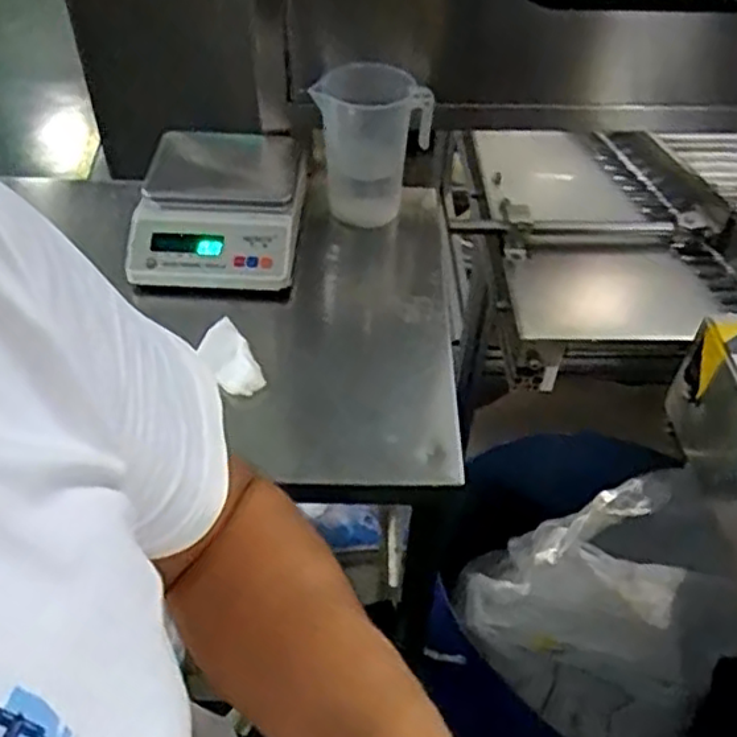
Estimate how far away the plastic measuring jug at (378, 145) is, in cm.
100.7
